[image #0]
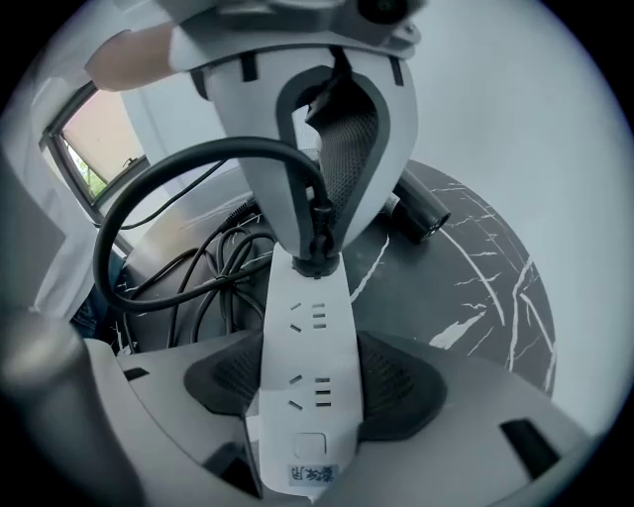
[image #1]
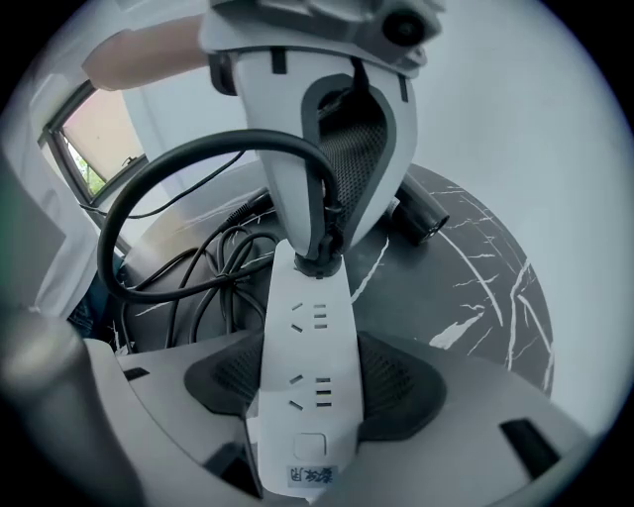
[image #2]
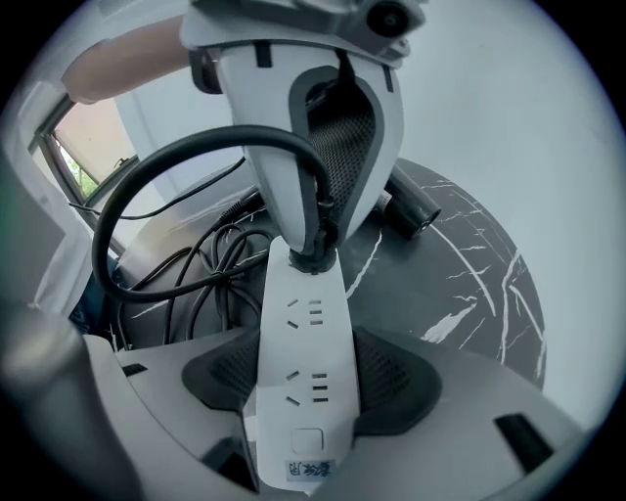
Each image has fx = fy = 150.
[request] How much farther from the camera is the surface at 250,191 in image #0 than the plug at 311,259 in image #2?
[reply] 15.9 centimeters.
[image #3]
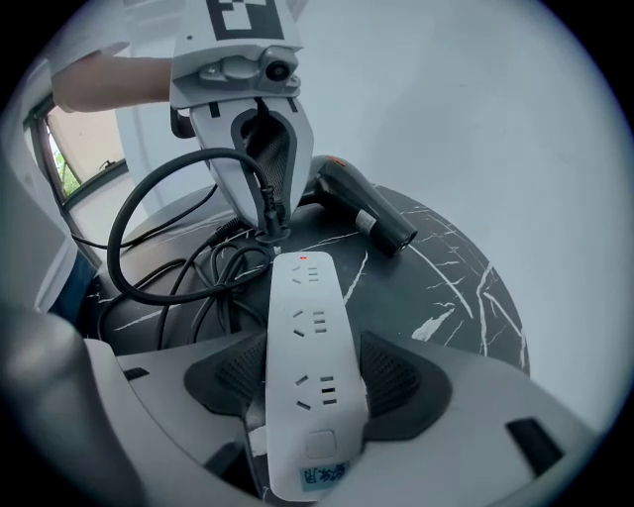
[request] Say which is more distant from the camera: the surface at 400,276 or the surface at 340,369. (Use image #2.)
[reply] The surface at 400,276.
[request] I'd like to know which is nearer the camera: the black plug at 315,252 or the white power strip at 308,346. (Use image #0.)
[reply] The white power strip.
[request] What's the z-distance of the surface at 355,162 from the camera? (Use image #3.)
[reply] 50.0 centimeters.
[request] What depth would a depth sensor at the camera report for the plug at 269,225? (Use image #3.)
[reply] 11.4 centimeters.
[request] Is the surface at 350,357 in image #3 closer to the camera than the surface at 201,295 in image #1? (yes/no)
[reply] Yes.
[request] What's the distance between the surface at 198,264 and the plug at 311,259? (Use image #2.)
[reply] 14.6 centimeters.
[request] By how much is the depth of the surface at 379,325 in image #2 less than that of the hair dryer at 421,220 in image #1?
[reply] 2.5 centimeters.
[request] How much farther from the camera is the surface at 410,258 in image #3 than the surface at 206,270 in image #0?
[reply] 4.1 centimeters.
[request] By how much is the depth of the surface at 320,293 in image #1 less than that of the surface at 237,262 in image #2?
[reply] 4.6 centimeters.
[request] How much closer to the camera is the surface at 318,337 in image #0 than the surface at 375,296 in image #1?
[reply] 5.1 centimeters.
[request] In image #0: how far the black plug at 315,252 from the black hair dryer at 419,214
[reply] 11.0 centimeters.
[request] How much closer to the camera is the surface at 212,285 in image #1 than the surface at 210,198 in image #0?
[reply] 15.8 centimeters.
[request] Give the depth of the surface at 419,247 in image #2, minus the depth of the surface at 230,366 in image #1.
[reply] 9.4 centimeters.
